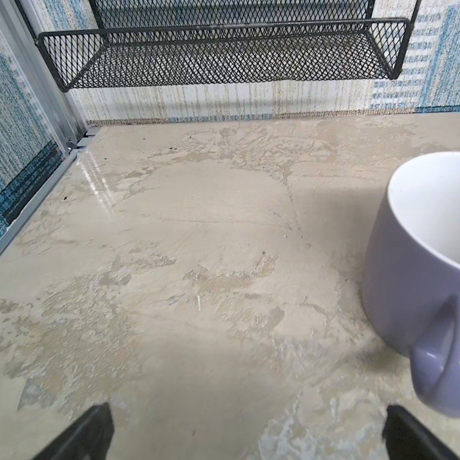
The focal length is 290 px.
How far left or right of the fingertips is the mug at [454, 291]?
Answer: right 8.7 cm
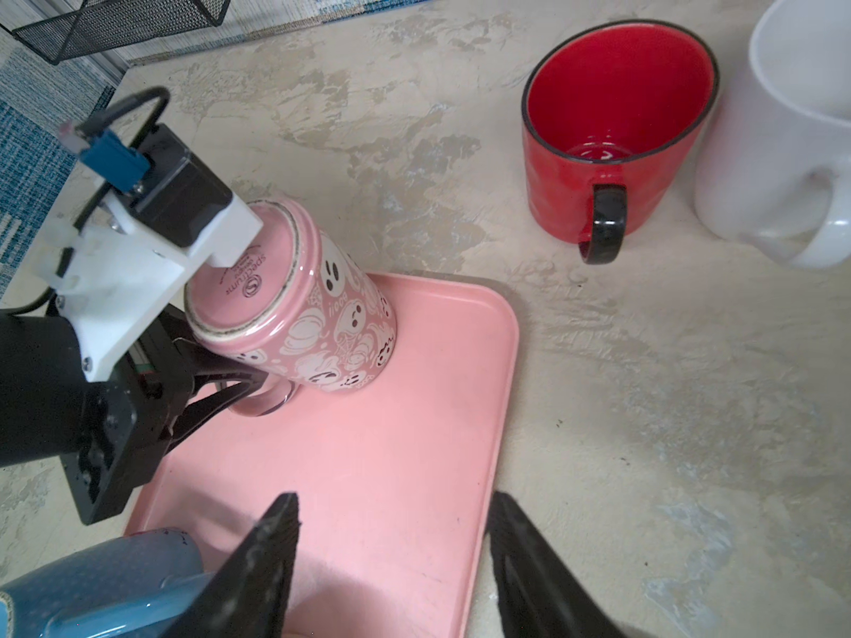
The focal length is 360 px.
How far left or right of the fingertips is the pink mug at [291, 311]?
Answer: left 4.6 cm
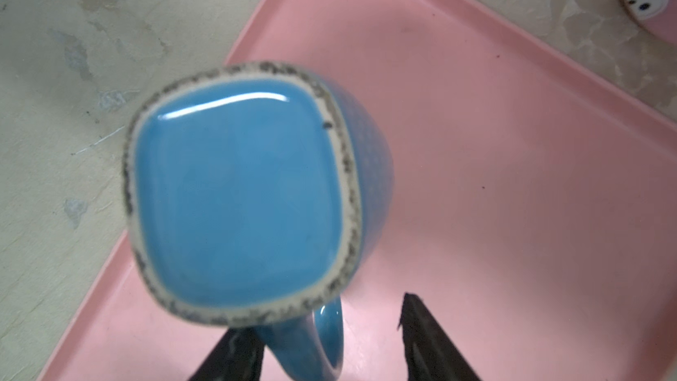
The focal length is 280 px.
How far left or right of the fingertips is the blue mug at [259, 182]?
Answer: left 1.5 cm
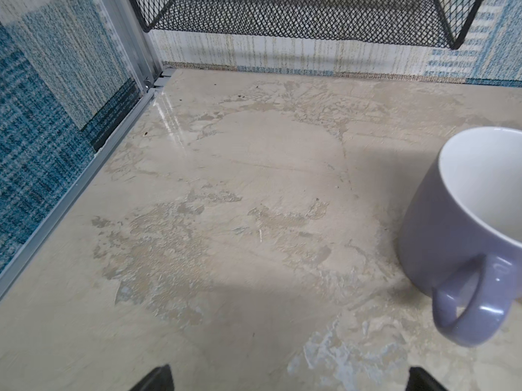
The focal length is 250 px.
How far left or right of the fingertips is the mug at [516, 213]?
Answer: right 16.3 cm
